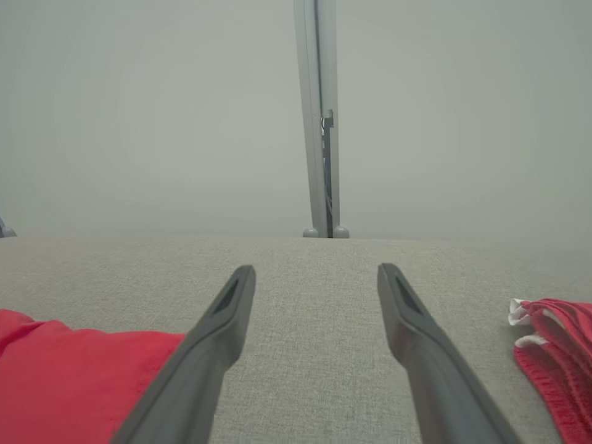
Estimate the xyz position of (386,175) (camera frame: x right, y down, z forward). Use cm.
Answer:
(19.5, -10.1, 65.6)

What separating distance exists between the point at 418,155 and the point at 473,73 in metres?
0.167

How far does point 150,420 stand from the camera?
0.054 metres

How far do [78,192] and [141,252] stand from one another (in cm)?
55.7

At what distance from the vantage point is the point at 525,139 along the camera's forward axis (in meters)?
0.565

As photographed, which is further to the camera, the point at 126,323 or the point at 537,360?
the point at 126,323

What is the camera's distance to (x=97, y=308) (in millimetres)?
317

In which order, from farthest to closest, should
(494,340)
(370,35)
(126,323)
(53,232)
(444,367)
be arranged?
(53,232) → (370,35) → (126,323) → (494,340) → (444,367)

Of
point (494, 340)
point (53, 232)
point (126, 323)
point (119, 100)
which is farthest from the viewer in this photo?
point (53, 232)

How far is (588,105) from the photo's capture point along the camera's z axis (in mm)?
519

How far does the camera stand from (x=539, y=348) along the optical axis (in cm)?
20.2

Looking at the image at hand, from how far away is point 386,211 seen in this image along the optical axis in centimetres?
68.9

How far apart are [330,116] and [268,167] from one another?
174 millimetres

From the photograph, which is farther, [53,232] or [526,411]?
[53,232]

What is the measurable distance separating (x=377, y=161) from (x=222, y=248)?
0.390 meters

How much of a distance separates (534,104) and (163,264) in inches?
26.66

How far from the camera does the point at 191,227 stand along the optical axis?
813 millimetres

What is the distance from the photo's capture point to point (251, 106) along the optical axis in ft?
2.159

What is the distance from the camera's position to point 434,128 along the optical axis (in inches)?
23.51

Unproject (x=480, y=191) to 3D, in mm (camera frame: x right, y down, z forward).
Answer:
(386, -65, 622)

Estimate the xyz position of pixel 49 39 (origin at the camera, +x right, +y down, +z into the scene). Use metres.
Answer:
(-0.533, -0.394, 0.688)

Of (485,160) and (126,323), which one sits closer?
(126,323)

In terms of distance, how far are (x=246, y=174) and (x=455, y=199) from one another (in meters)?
0.467
